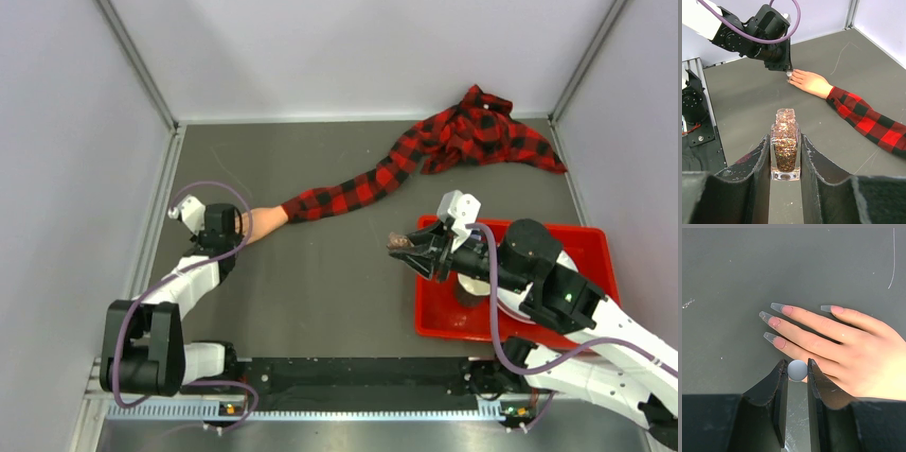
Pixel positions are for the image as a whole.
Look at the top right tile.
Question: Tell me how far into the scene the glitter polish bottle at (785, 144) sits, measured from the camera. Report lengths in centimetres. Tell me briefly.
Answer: Looks like 11.8 cm.

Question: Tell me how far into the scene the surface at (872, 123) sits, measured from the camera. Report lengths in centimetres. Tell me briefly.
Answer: Looks like 51.7 cm.

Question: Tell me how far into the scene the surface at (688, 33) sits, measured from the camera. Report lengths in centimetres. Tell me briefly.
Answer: Looks like 65.8 cm.

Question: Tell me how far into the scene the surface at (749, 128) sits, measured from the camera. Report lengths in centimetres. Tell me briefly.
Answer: Looks like 53.7 cm.

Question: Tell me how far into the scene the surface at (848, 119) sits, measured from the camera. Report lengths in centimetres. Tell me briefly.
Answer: Looks like 54.6 cm.

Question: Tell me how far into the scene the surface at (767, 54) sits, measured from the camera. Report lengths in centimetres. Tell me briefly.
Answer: Looks like 45.4 cm.

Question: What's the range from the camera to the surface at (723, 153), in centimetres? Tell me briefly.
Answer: 49.0 cm, roughly.

